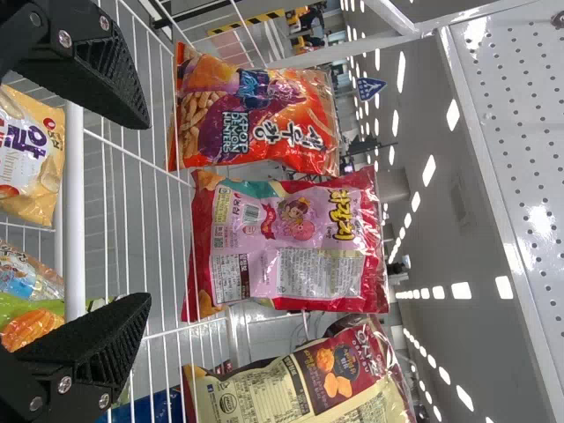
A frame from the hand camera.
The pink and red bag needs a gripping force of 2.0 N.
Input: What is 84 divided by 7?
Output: 12
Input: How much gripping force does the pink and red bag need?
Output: The pink and red bag needs a gripping force of 2.0 N.
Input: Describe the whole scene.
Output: Several colorful snack bags sit on white wire shelving, seen sideways between the black jaws of a gripper. Behind them is a large indoor space with rows of bright ceiling lights, and a white perforated panel stands at one side.
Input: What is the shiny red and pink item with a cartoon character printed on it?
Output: A bag of snacks
Input: Give the depth of point (352,211) relative to the camera. Answer in inches. Digits only.
Output: 15.9
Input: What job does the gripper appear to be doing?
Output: It appears to be reaching toward a store-style rack to pick up or place packaged snacks.
Input: What's the depth to point (77,135) (inches)? Digits only.
Output: 9.8
Input: the depth at the spot located at (291,242) (inches)? Digits only.
Output: 15.5
